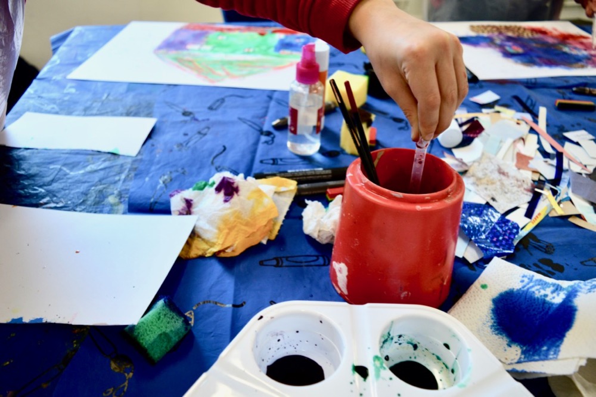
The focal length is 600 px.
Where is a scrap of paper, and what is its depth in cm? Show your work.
Position in the image: (499, 182)
Edge pixels: (469, 168), (529, 199)
Apparent size = √((529 - 469)² + (199 - 168)²) = 68 px
Real size ≈ 6.9 cm
Distance from the camera = focal length × real size / apparent size = 600 × 6.9 / 68 = 60.9 cm
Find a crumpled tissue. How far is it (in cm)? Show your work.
Position in the image: (232, 212)
Edge pixels: (172, 214), (295, 193)
Apparent size = √((295 - 172)² + (214 - 193)²) = 125 px
Real size ≈ 11.4 cm
Distance from the camera = focal length × real size / apparent size = 600 × 11.4 / 125 = 54.7 cm
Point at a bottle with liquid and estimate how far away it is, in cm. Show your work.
Position in the image: (306, 105)
Edge pixels: (303, 155), (309, 43)
Apparent size = √((309 - 303)² + (155 - 43)²) = 112 px
Real size ≈ 12.3 cm
Distance from the camera = focal length × real size / apparent size = 600 × 12.3 / 112 = 65.9 cm
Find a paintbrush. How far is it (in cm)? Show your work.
Position in the image: (355, 135)
Edge pixels: (331, 79), (376, 184)
Apparent size = √((376 - 331)² + (184 - 79)²) = 114 px
Real size ≈ 9.1 cm
Distance from the camera = focal length × real size / apparent size = 600 × 9.1 / 114 = 47.9 cm
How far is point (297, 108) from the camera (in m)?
0.64
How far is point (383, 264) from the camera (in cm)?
45.4
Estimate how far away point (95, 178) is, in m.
0.62
